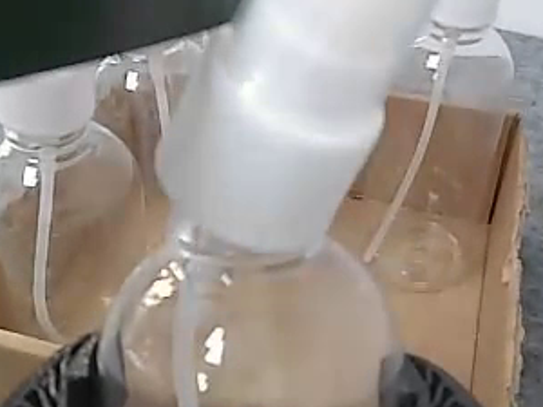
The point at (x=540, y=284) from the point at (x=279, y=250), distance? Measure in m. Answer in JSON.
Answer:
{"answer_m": 0.29}
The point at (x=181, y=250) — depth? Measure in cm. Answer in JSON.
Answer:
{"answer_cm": 12}
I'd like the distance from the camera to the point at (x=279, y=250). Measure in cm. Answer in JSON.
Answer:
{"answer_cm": 11}
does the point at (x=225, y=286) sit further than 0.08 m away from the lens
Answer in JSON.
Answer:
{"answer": true}
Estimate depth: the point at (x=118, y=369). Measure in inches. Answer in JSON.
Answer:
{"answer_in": 5}
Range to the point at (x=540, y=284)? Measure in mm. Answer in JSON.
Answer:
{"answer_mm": 369}
